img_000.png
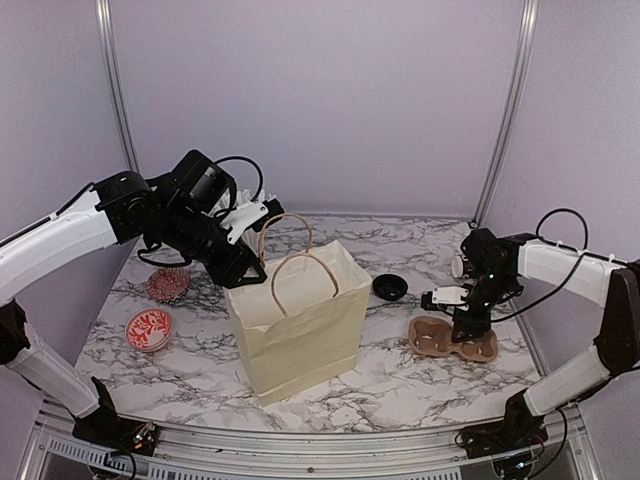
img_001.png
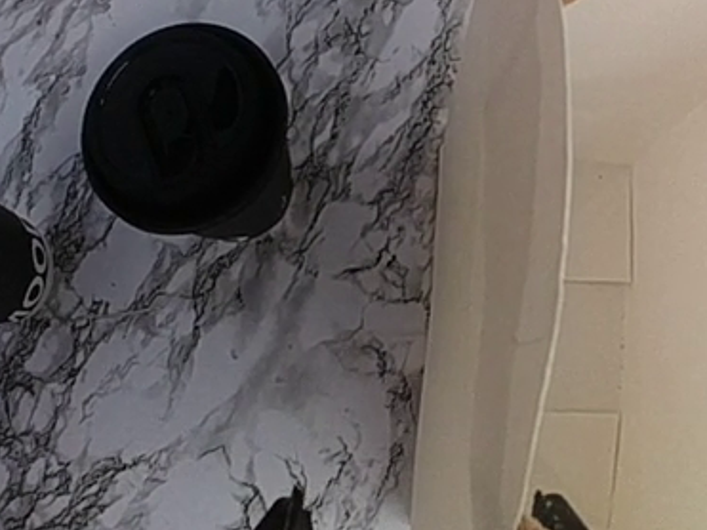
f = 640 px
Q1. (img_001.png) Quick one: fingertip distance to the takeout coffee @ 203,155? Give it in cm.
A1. 17.2 centimeters

